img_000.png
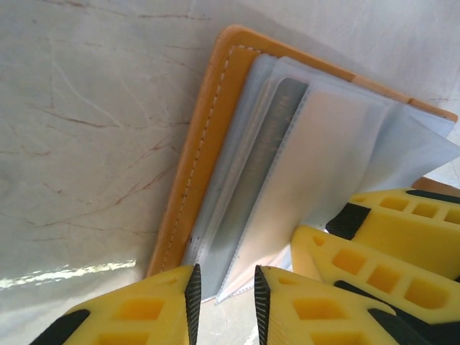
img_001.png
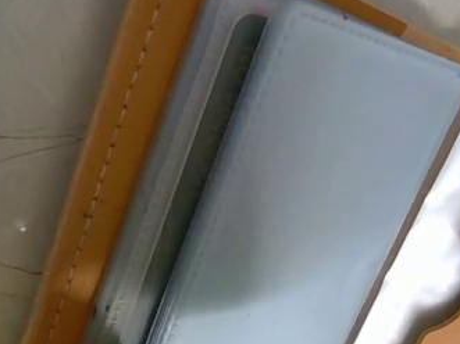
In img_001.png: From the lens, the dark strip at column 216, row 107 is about 87 millimeters away.
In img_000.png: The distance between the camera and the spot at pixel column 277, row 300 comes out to 67 millimeters.
